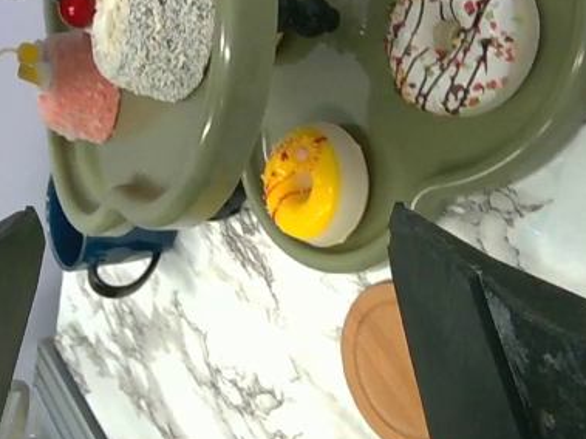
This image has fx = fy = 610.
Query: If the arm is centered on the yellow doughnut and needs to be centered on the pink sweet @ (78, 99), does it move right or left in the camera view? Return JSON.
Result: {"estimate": "left"}
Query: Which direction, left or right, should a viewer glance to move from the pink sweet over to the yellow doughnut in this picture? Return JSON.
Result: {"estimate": "right"}
